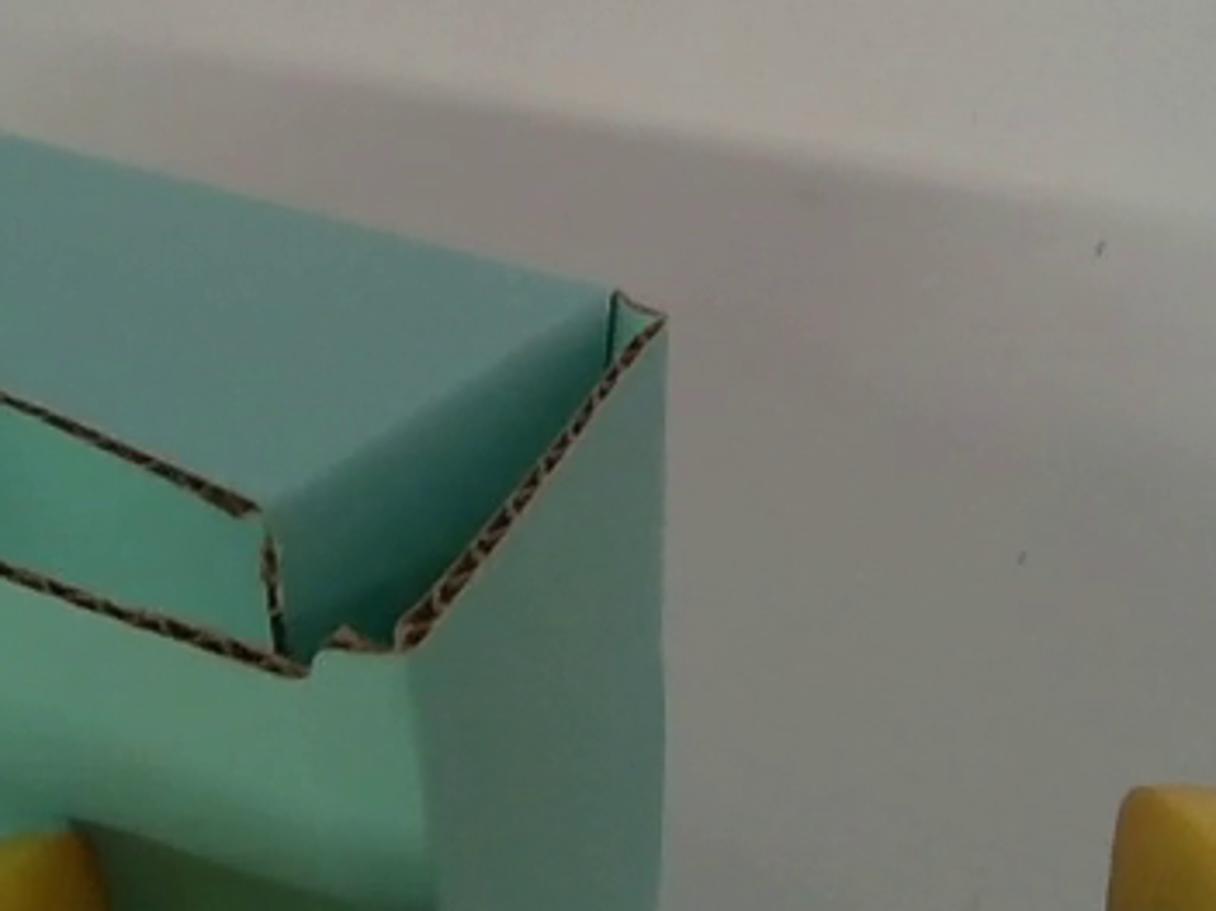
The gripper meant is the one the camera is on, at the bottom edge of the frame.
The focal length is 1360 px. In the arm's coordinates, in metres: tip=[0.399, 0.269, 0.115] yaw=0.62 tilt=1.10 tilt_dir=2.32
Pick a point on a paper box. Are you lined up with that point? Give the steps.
Paper box: at (379, 853)
Spot straight below the gripper: (582, 871)
Error right in the picture ≈ -0.007 m
Error up in the picture ≈ -0.003 m
Picture right, in the arm's axes = (cos(yaw), sin(yaw)) = (cos(0.62), sin(0.62)) = (0.814, 0.581)
Picture up, in the arm's axes = (-sin(yaw), cos(yaw)) = (-0.581, 0.814)
Move = error right × picture right + error up × picture up = -0.007 × (0.814, 0.581) + (-0.003) × (-0.581, 0.814) = (-0.004, -0.007) m
Target = tip + move = (0.399, 0.269) + (-0.004, -0.007) = (0.395, 0.262) m
Length of the move = √((-0.004)² + (-0.007)²) = 0.008 m
Lined up (within 0.02 m)? 0.008 < 0.02, so yes
